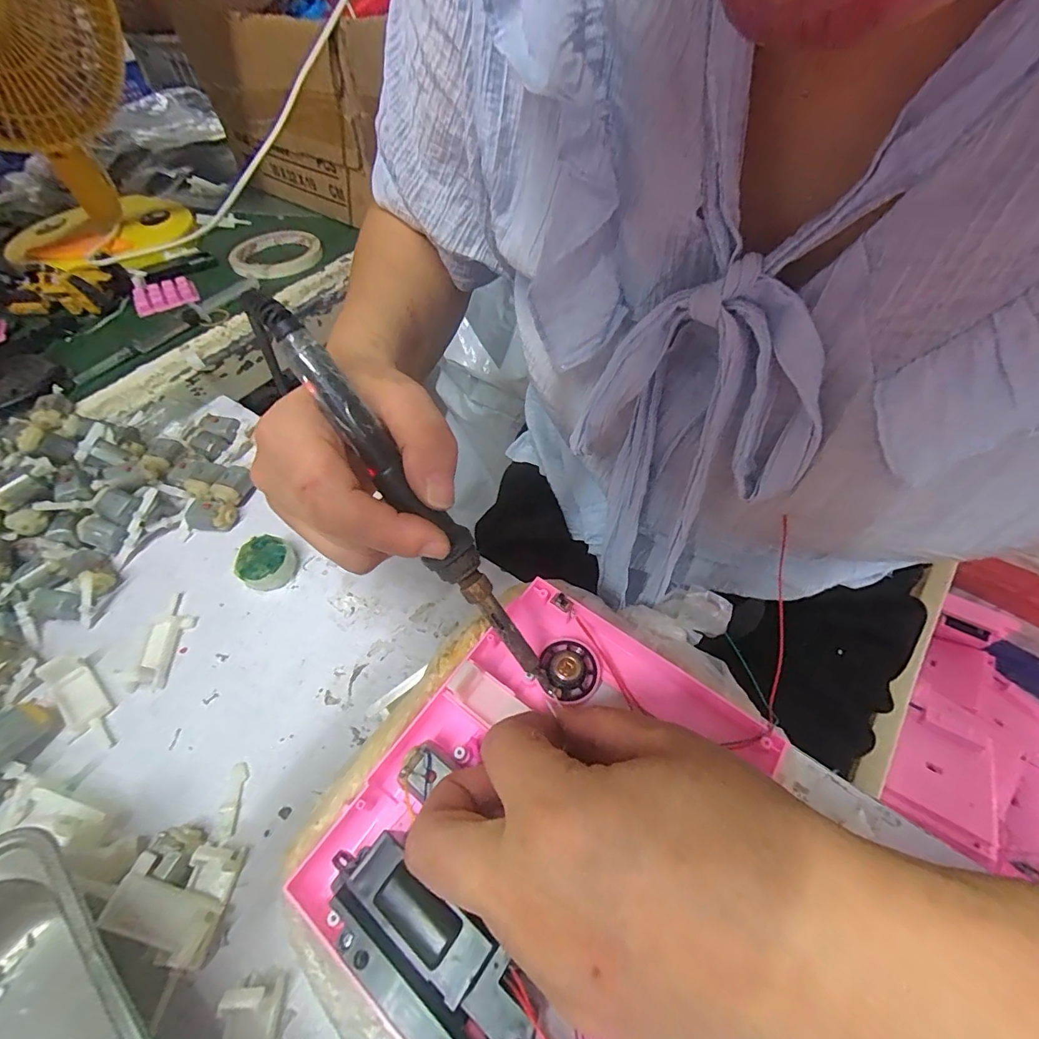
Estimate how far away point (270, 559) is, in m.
0.29
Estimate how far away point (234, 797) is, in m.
0.23
